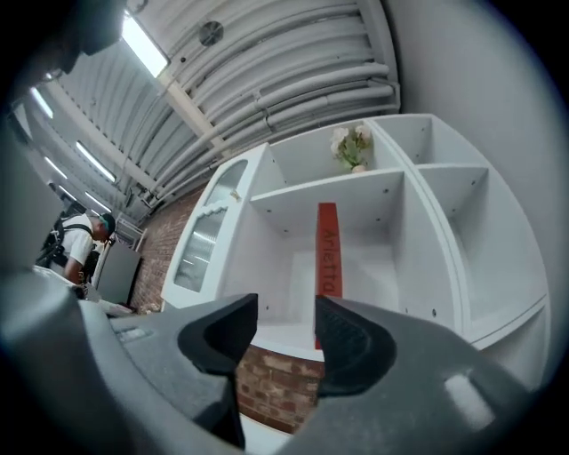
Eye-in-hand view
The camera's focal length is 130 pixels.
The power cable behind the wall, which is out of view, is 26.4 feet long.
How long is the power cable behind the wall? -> The power cable is 26.4 feet long.
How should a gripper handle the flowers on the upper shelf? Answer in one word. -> Gently
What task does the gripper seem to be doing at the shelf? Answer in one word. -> Shelving
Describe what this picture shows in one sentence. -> A wide-angle view past dark gripper fingers shows a white cabinet with open shelves holding a red item with lettering and some pale flowers, with a person and a brick wall off to the left.
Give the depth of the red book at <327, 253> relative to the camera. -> The red book at <327, 253> sits about 0.222 metres away.
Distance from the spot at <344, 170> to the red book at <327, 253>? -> It's about 0.511 metres.
